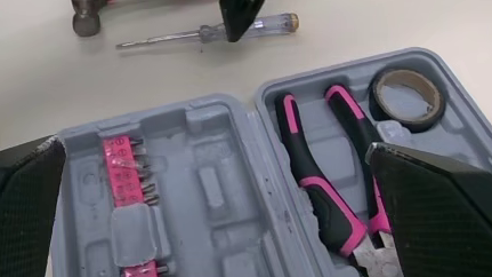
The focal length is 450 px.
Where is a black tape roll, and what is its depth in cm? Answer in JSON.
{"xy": [417, 81], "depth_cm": 26.7}
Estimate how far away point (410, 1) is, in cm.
32.2
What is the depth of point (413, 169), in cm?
8.4
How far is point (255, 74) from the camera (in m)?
0.297
